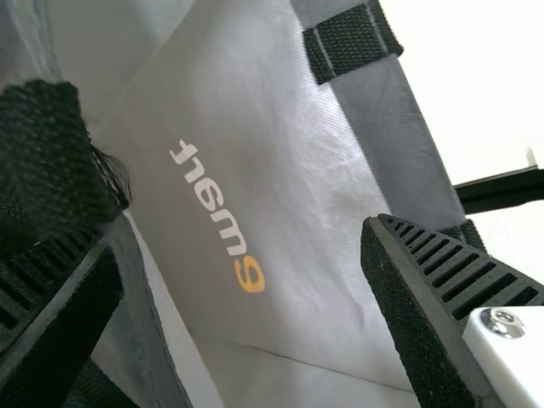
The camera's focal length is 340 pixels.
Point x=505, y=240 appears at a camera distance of forty-three centimetres.
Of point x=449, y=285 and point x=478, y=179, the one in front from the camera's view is point x=449, y=285.
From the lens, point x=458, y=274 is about eight centimetres away.
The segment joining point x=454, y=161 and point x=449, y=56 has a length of thirteen centimetres.
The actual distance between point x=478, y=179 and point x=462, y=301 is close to forty-two centimetres.
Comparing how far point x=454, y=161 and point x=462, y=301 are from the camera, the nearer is point x=462, y=301.
